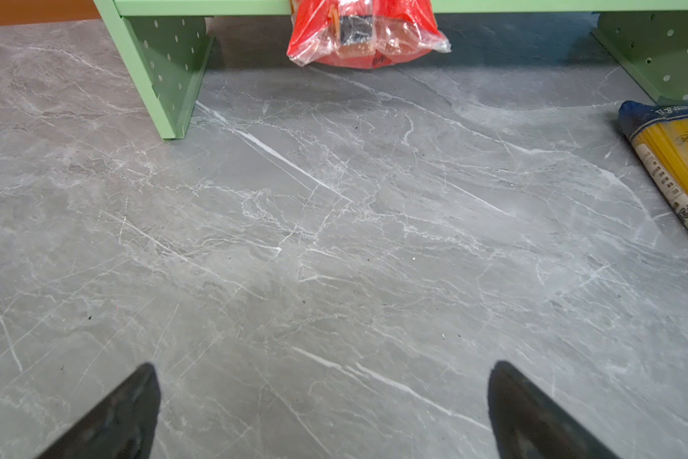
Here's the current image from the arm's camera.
distance from fingertips to the red-ended pack at pixel [365, 23]?
It's 0.138 m.
